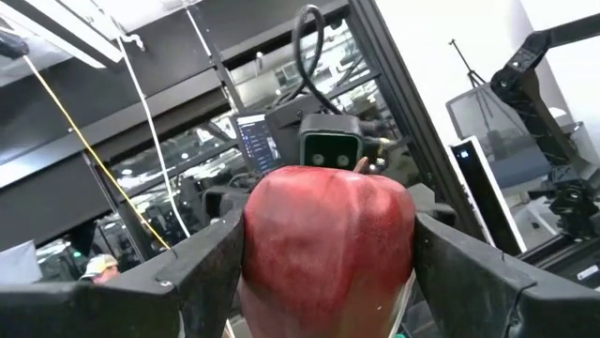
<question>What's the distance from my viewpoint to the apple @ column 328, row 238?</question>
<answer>85 millimetres</answer>
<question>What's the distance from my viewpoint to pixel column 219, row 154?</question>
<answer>3189 millimetres</answer>
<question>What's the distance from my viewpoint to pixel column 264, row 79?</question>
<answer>3235 millimetres</answer>
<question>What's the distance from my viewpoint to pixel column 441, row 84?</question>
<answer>3340 millimetres</answer>
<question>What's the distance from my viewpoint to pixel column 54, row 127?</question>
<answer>2714 millimetres</answer>
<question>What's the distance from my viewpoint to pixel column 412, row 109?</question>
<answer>566 millimetres</answer>
